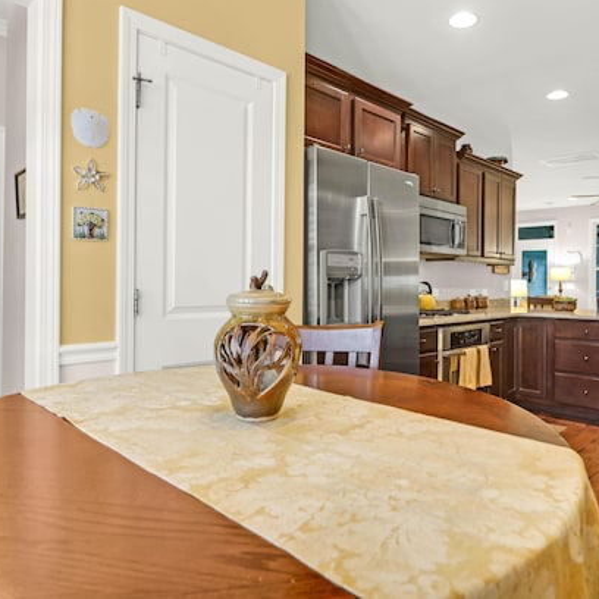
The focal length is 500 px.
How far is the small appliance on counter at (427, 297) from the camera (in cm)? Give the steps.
Edges: (425, 281), (428, 311)
Actual size ≈ 25.5 cm
Size in pixels = sqrt((428 - 425)^2 + (311 - 281)^2) = 30 px
Depth = focal length * actual size / size in pixels = 500 * 25.5 / 30 = 425.0 cm
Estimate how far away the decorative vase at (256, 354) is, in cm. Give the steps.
Edges: (240, 292), (274, 417)
Actual size ≈ 24.1 cm
Size in pixels = sqrt((274 - 240)^2 + (417 - 292)^2) = 130 px
Depth = focal length * actual size / size in pixels = 500 * 24.1 / 130 = 92.7 cm
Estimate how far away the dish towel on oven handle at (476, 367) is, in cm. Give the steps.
Edges: (474, 346), (474, 390)
Actual size ≈ 33.6 cm
Size in pixels = 390 - 346 = 44 px
Depth = focal length * actual size / size in pixels = 500 * 33.6 / 44 = 381.8 cm
